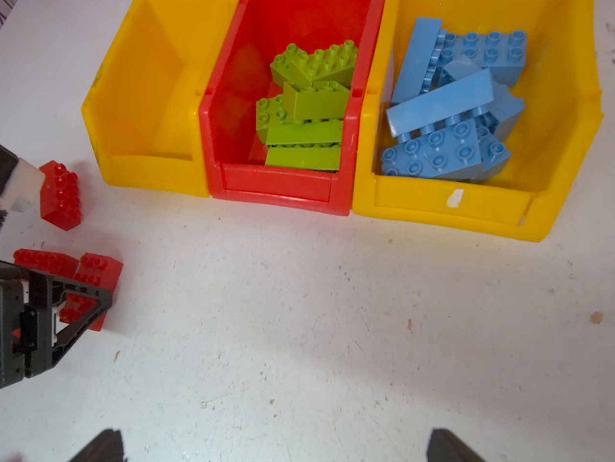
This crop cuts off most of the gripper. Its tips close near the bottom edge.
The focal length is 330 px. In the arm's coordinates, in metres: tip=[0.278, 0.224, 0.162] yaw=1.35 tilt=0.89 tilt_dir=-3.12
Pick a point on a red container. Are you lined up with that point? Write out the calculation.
Red container: at (313, 10)
Spot straight below the gripper: (330, 420)
Gap right in the picture ~ 0.015 m (measured parallel to the ground, though from here the point appears left of the landing spot)
Gap up in the picture ~ 0.312 m
Picture right, in the arm's axes = (cos(yaw), sin(yaw)) = (cos(1.35), sin(1.35)) = (0.219, 0.976)
Picture up, in the arm's axes = (-sin(yaw), cos(yaw)) = (-0.976, 0.219)
Move = gap right * picture right + gap up * picture up = 0.015 * (0.219, 0.976) + 0.312 * (-0.976, 0.219) = (-0.301, 0.083) m
Goal = tip + move = (0.278, 0.224) + (-0.301, 0.083) = (-0.023, 0.307) m
Length of the move = sqrt((-0.301)**2 + 0.083**2) = 0.312 m
Lined up (within 0.02 m)? 0.312 >= 0.02, so no
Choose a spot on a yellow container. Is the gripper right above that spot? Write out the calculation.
Yellow container: at (543, 4)
Spot straight below the gripper: (330, 420)
Gap right in the picture ~ 0.179 m
Gap up in the picture ~ 0.258 m
Picture right, in the arm's axes = (cos(yaw), sin(yaw)) = (cos(1.35), sin(1.35)) = (0.219, 0.976)
Picture up, in the arm's axes = (-sin(yaw), cos(yaw)) = (-0.976, 0.219)
Move = gap right * picture right + gap up * picture up = 0.179 * (0.219, 0.976) + 0.258 * (-0.976, 0.219) = (-0.213, 0.231) m
Goal = tip + move = (0.278, 0.224) + (-0.213, 0.231) = (0.065, 0.455) m
Length of the move = sqrt((-0.213)**2 + 0.231**2) = 0.314 m
Lined up (within 0.02 m)? 0.314 >= 0.02, so no
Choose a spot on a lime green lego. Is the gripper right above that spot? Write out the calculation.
Lime green lego: at (316, 101)
Spot straight below the gripper: (330, 420)
Gap right in the picture ~ 0.011 m (measured parallel to the ground, though from here the point appears left of the landing spot)
Gap up in the picture ~ 0.219 m
Picture right, in the arm's axes = (cos(yaw), sin(yaw)) = (cos(1.35), sin(1.35)) = (0.219, 0.976)
Picture up, in the arm's axes = (-sin(yaw), cos(yaw)) = (-0.976, 0.219)
Move = gap right * picture right + gap up * picture up = 0.011 * (0.219, 0.976) + 0.219 * (-0.976, 0.219) = (-0.211, 0.059) m
Goal = tip + move = (0.278, 0.224) + (-0.211, 0.059) = (0.067, 0.283) m
Length of the move = sqrt((-0.211)**2 + 0.059**2) = 0.219 m
Lined up (within 0.02 m)? 0.219 >= 0.02, so no
